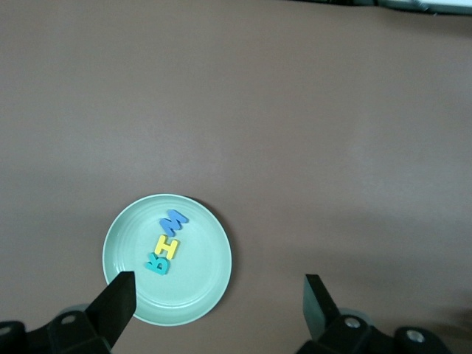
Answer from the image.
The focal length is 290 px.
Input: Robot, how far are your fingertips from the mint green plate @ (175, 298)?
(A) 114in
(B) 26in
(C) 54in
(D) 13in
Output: D
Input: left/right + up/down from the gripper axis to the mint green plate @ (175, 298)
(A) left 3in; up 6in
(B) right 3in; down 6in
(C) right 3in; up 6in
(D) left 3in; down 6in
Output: D
